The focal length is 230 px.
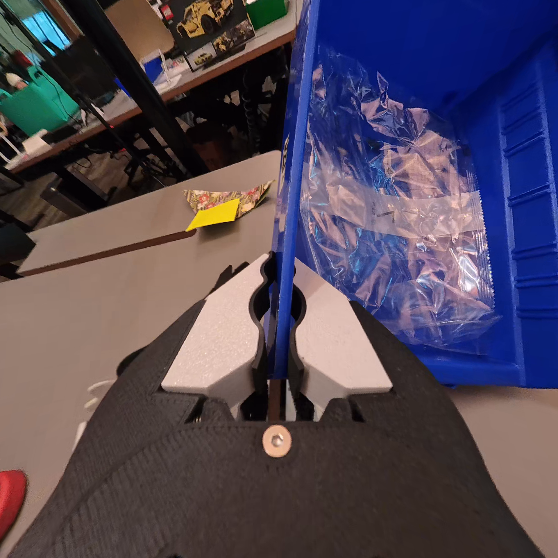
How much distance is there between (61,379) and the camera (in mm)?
336

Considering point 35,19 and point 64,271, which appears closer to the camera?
point 64,271

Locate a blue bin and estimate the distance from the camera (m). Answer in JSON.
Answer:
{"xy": [294, 181], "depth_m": 0.105}

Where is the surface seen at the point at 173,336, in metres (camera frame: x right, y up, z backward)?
(-0.035, -0.019, -0.079)

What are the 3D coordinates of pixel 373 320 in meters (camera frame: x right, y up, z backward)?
(0.034, -0.015, -0.085)

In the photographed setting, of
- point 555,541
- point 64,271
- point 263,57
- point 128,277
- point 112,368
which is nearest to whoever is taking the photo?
point 555,541

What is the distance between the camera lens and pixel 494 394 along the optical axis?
0.649 feet

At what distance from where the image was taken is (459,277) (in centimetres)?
20.4

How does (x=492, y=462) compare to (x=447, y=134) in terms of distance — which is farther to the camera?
(x=447, y=134)

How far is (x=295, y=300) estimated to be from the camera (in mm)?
101

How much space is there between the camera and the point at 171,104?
1394 millimetres

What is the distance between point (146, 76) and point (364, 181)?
0.524 meters

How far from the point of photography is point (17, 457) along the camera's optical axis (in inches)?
11.51

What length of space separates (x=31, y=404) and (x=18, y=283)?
0.362 m

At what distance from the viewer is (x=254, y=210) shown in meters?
0.376

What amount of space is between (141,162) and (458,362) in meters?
2.113

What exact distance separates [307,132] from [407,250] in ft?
0.433

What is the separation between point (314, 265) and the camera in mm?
175

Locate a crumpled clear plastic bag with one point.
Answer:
(392, 241)
